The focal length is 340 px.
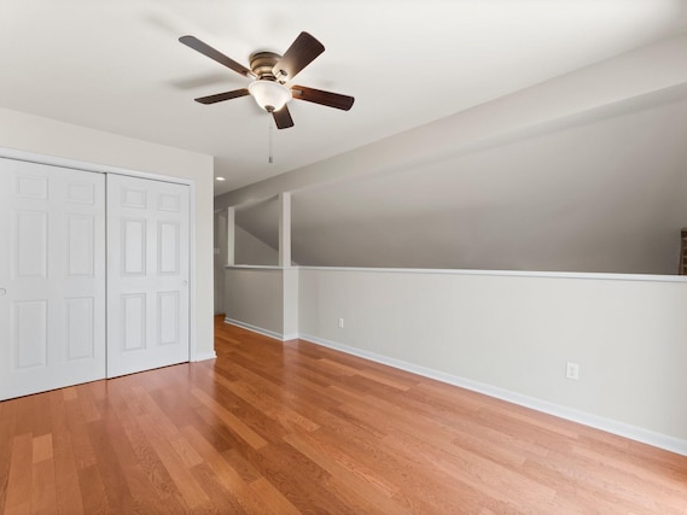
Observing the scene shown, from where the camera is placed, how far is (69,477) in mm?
1782

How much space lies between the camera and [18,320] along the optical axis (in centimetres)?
277

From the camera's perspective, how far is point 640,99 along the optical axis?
6.77 ft

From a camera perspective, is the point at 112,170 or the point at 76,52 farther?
the point at 112,170

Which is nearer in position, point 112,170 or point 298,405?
point 298,405

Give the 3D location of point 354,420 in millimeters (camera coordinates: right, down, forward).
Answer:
(79, 1160, 2388)

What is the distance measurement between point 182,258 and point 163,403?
5.23 ft

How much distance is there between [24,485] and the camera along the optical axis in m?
1.72

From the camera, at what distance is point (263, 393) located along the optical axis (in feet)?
9.28

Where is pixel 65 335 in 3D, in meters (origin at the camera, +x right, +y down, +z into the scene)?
(-2.47, 0.70, 3.00)

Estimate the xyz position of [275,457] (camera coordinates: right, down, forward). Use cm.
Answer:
(-39, 116, 194)

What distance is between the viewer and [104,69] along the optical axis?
213 centimetres

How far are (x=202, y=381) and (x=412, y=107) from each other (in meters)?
3.03

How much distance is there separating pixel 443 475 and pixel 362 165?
110 inches

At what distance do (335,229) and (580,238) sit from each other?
322 cm

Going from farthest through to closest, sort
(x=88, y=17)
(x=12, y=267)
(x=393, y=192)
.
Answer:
1. (x=393, y=192)
2. (x=12, y=267)
3. (x=88, y=17)

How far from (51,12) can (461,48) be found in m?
2.14

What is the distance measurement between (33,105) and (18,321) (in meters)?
1.74

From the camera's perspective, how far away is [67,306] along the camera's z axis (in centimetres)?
300

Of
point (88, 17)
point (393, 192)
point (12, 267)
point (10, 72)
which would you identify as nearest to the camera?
point (88, 17)

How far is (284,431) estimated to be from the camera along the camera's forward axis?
2.23m

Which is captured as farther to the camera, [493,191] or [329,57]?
[493,191]

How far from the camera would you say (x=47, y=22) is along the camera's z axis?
171cm
